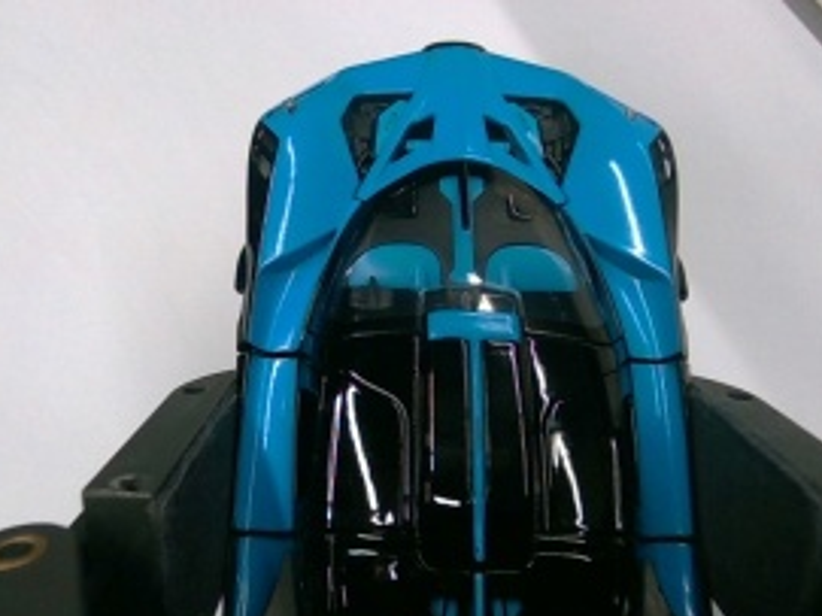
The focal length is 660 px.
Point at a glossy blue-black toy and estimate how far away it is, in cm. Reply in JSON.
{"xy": [465, 471], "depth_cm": 7.6}
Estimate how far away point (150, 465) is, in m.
0.066
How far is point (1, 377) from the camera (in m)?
0.165
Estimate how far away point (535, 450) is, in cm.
7.7
